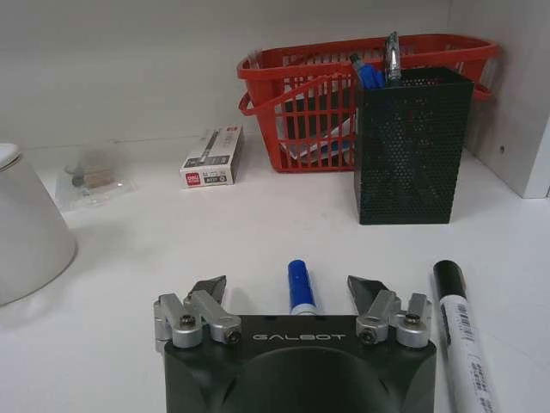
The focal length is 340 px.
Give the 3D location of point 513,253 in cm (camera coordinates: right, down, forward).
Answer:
(17.0, 3.1, 23.3)

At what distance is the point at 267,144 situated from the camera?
14.39 inches

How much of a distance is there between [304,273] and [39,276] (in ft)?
0.647

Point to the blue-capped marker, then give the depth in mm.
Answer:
[300, 286], 202 mm

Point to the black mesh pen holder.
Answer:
(411, 147)

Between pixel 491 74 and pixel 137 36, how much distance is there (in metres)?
0.441

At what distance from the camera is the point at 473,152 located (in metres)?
0.374

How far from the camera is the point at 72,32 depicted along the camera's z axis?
47.1 centimetres

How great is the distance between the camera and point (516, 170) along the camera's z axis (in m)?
0.296

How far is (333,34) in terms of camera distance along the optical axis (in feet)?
1.458

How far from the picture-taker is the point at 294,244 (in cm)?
26.7

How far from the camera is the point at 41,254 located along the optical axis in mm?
248

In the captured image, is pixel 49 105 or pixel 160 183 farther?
pixel 49 105

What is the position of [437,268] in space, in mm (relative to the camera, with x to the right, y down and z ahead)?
(107, 38, 214)

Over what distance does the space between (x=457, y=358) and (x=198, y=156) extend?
1.060 feet

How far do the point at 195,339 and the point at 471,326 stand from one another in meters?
0.143

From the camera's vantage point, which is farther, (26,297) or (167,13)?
(167,13)

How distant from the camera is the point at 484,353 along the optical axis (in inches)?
6.81

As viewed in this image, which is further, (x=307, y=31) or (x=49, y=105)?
(x=49, y=105)
